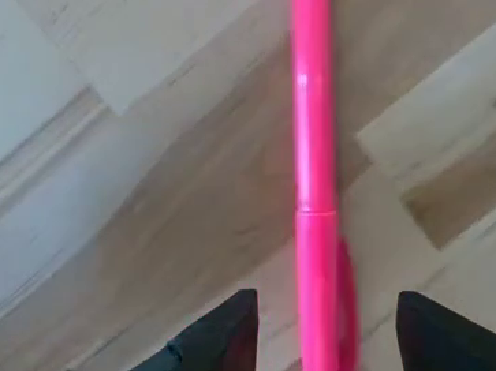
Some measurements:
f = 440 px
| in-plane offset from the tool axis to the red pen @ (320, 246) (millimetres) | 3 left, 10 up |
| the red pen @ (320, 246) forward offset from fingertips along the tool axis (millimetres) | 19 |
